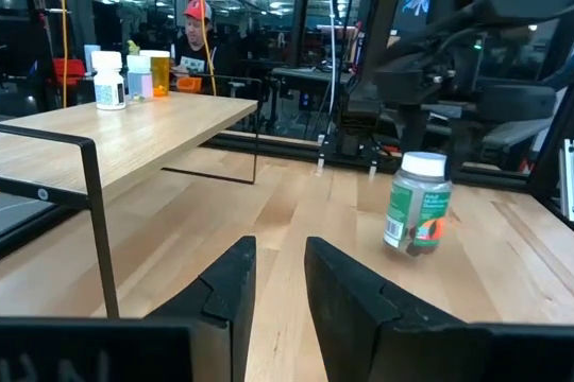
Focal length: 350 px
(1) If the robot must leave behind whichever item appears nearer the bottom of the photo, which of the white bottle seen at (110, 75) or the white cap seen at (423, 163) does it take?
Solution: The white bottle.
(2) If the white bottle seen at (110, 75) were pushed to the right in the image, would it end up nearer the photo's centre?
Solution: Yes.
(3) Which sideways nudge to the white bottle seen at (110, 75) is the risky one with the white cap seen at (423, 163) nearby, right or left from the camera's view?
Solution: Right.
